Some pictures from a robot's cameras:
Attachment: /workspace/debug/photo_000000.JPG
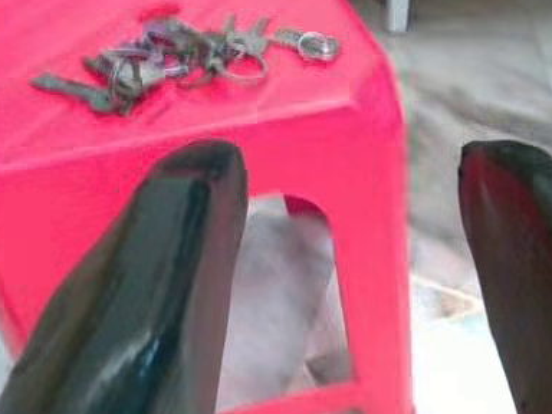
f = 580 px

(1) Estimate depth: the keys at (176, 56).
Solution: 35.9cm
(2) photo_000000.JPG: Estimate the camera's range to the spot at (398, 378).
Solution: 54.9cm
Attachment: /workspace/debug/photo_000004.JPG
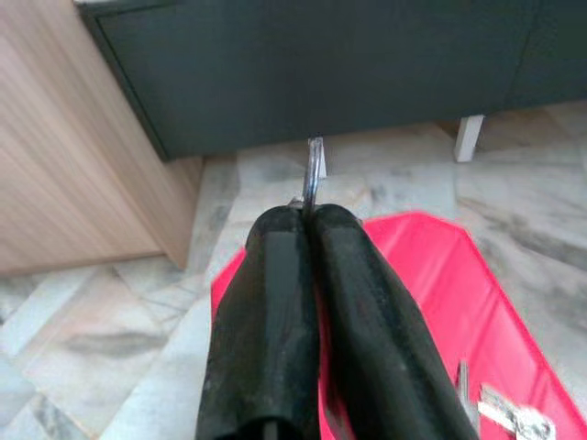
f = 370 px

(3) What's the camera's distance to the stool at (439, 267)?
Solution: 33.9cm
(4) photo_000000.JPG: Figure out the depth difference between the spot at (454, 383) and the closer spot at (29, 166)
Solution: 35.0cm
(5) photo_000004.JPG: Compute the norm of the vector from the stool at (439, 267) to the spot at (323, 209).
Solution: 28.7cm
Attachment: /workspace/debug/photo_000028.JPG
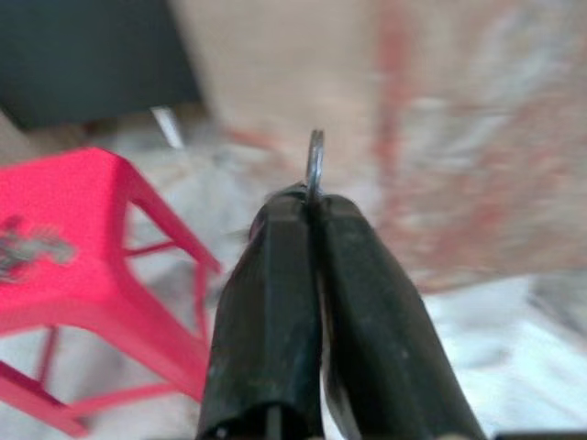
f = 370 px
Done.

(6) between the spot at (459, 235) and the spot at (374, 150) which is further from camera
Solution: The spot at (459, 235)
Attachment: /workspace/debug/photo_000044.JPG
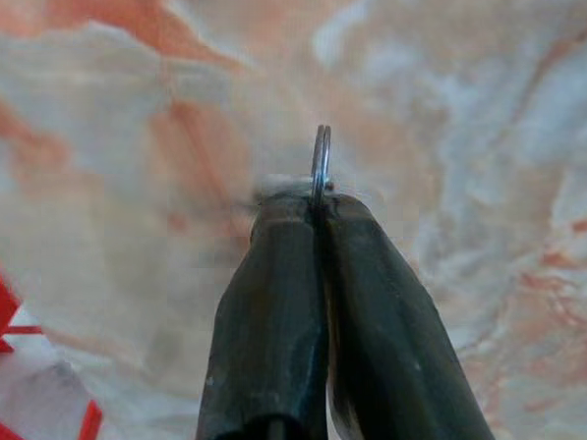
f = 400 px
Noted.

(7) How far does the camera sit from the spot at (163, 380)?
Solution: 28.2cm
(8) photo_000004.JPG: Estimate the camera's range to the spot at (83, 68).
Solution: 63.0cm
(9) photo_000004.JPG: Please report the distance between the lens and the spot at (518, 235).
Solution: 84.9cm
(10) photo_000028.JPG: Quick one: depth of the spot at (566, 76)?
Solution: 31.0cm
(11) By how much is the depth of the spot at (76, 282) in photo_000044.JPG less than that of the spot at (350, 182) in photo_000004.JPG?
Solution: 82.3cm
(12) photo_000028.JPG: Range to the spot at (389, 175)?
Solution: 36.3cm
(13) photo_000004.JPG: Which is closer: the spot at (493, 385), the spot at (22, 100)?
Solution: The spot at (493, 385)
